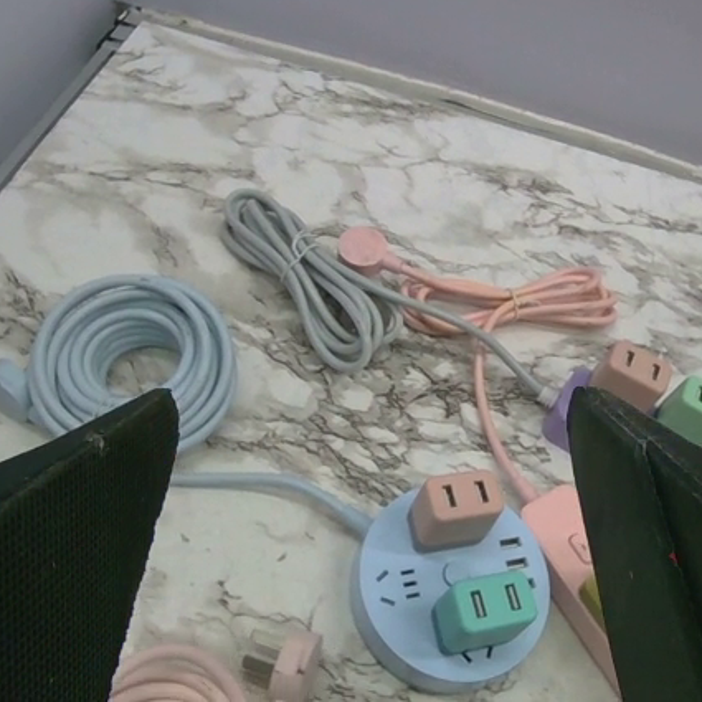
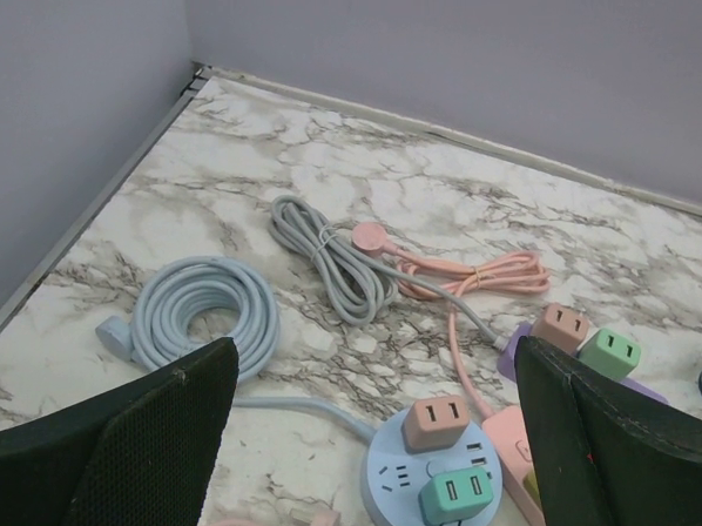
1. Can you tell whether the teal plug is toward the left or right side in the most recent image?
right
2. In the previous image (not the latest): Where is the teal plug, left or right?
right
